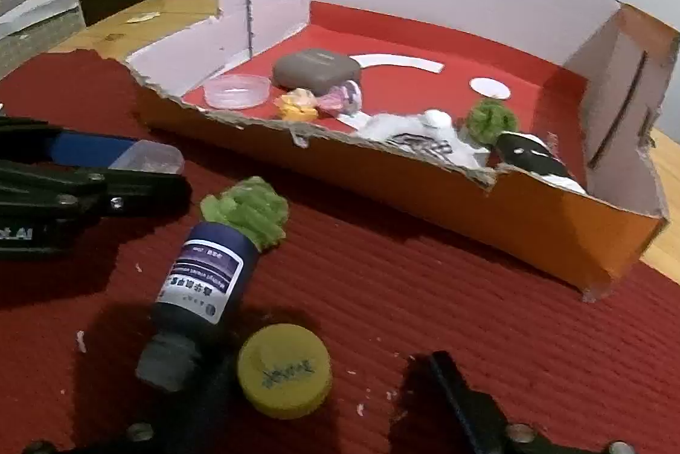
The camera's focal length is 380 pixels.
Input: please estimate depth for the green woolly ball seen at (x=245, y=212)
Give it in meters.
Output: The green woolly ball seen at (x=245, y=212) sits about 0.128 meters away.
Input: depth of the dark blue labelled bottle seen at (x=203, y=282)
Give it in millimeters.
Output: I'd estimate 111 millimeters.
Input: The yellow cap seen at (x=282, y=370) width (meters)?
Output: About 0.028 meters.
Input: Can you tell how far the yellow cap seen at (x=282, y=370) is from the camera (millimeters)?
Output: 105 millimeters, roughly.
